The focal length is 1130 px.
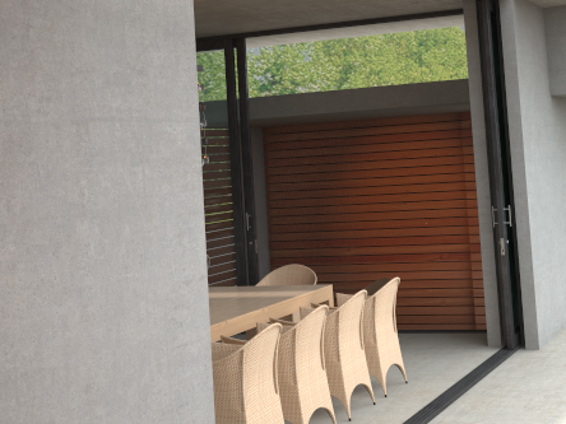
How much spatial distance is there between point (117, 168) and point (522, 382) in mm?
5616

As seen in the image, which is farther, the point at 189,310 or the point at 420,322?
the point at 420,322

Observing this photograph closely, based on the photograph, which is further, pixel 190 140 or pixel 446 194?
pixel 446 194

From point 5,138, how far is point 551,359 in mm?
7146

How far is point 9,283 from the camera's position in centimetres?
364

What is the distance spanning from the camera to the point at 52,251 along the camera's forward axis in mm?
3840

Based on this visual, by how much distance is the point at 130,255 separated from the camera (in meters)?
4.27

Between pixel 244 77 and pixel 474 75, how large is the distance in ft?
9.68

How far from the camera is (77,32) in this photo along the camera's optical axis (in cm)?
398

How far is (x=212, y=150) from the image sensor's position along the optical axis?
41.0ft

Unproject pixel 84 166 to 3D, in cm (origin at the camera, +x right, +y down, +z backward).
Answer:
(-69, -16, -401)

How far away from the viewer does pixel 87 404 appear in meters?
4.00

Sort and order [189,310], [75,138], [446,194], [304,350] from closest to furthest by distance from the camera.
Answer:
1. [75,138]
2. [189,310]
3. [304,350]
4. [446,194]

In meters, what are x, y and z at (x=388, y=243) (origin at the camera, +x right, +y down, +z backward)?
(1.45, 0.43, -15.64)

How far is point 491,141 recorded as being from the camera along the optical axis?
34.0 feet

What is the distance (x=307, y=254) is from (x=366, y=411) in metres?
7.90

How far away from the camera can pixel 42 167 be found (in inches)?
149

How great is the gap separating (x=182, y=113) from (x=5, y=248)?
122cm

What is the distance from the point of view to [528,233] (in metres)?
10.3

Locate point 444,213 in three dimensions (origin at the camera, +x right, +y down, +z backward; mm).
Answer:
(2182, 16, -15275)

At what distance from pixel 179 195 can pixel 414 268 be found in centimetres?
1116

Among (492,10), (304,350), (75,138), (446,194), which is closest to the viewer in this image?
(75,138)
